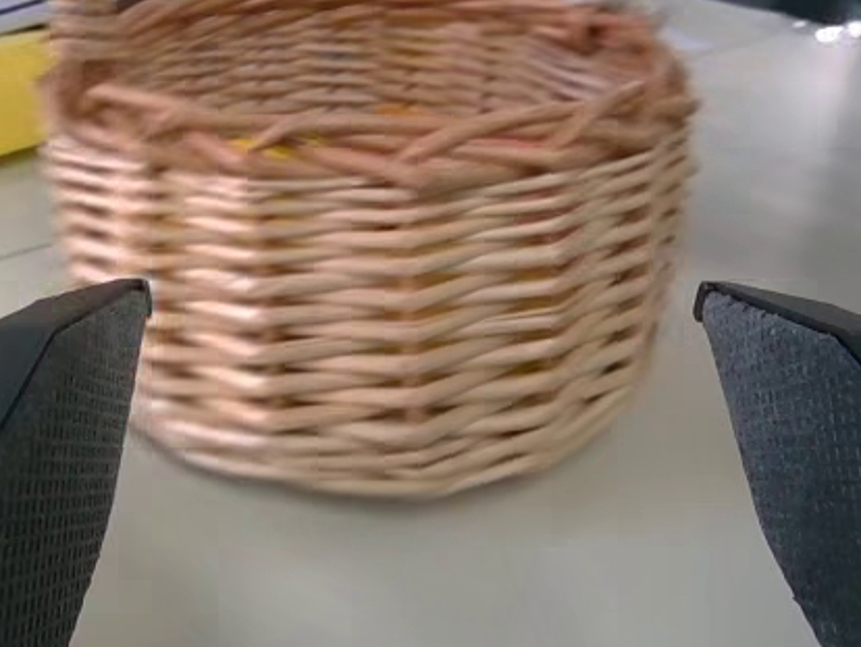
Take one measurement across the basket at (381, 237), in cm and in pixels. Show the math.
True size ≈ 17.1 cm
Edge pixels: (61, 229), (676, 246)
Size in the image = √((676 − 61)² + (246 − 229)²) = 615 px
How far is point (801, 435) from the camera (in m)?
0.081
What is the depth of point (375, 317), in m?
0.194
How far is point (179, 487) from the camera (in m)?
0.220
